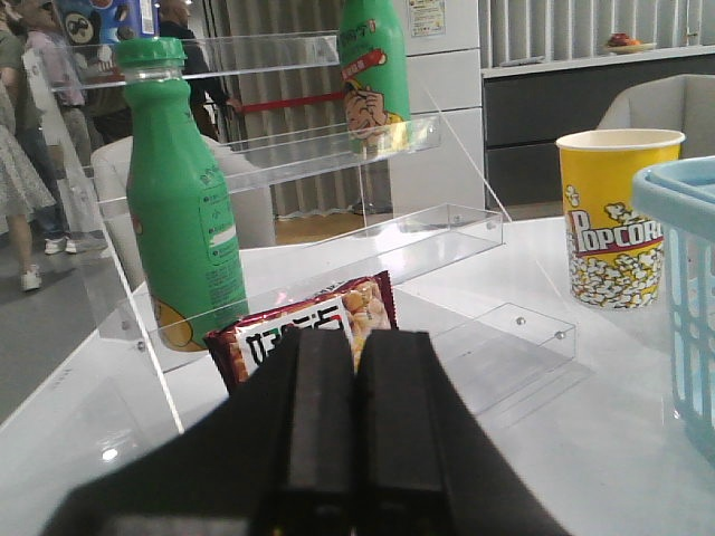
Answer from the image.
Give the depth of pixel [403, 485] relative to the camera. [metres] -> 0.068 metres
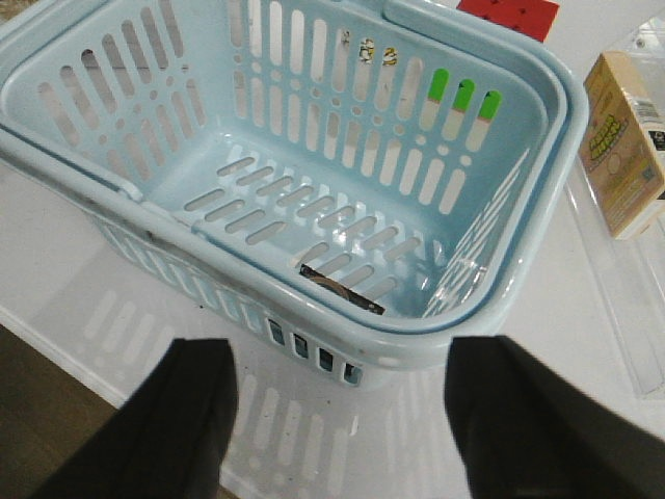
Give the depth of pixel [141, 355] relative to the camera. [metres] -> 0.387 metres
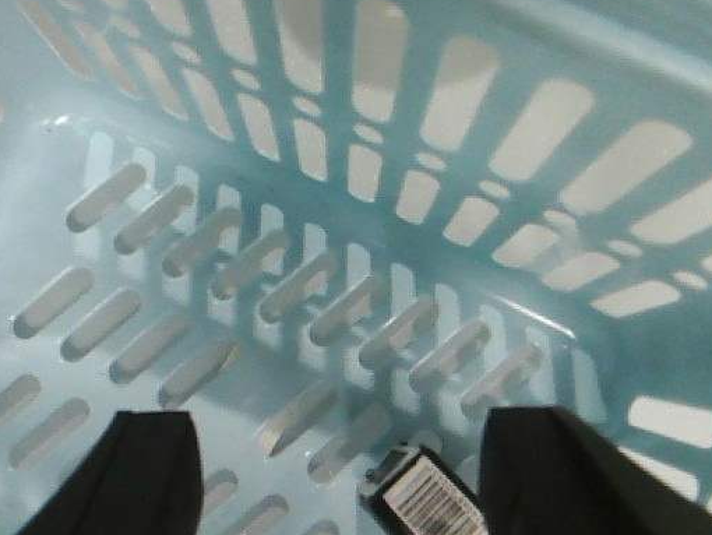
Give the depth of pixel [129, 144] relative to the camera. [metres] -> 0.282 metres
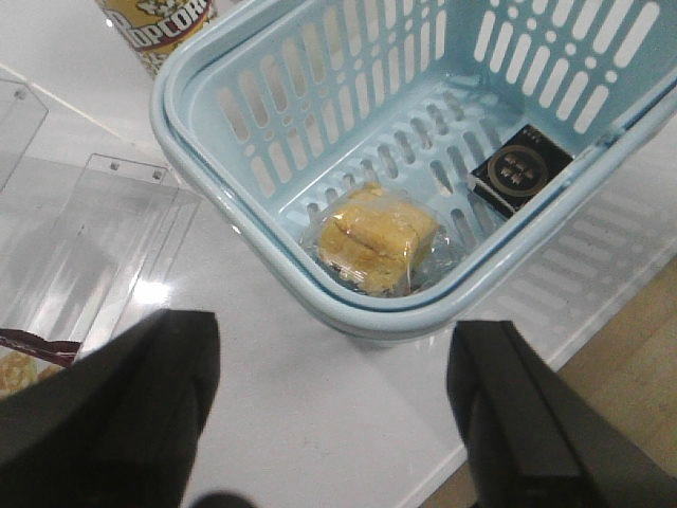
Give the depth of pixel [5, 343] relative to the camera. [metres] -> 0.356 metres
